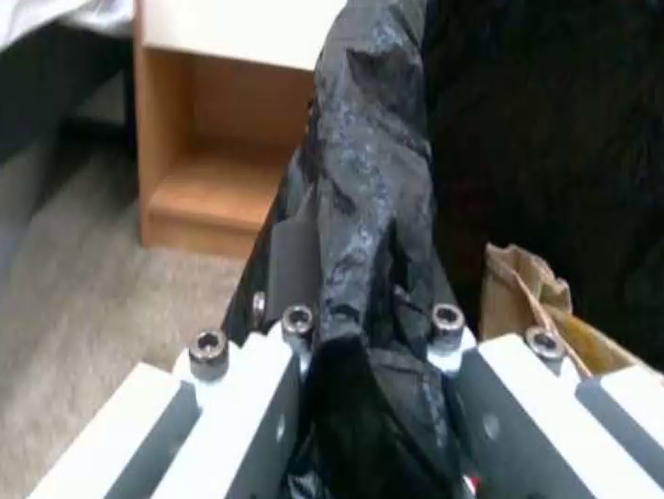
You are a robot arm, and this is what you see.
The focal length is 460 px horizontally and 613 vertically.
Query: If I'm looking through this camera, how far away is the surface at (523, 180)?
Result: About 22.4 cm.
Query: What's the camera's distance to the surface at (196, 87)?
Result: About 100.0 cm.
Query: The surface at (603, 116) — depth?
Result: About 20.2 cm.
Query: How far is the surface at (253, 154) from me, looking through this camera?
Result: About 97.7 cm.
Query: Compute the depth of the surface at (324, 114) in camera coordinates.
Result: About 11.4 cm.
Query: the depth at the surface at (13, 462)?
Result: About 47.8 cm.
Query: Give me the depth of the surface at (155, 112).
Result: About 75.6 cm.
